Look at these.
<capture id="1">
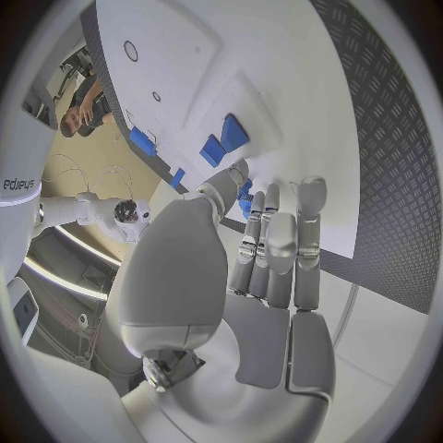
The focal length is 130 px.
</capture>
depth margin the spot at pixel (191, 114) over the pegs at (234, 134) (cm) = 2.9
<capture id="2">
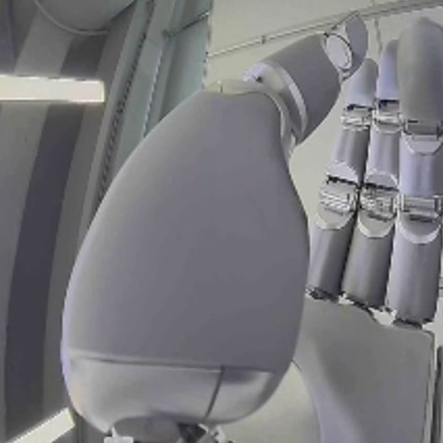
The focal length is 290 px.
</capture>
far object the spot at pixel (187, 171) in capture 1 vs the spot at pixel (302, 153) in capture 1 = spot at pixel (187, 171) in capture 1
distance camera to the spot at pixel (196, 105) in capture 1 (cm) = 9.9
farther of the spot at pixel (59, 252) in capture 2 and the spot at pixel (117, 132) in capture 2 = spot at pixel (117, 132) in capture 2
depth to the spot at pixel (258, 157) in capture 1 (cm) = 11.0
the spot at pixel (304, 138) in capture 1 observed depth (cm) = 6.8
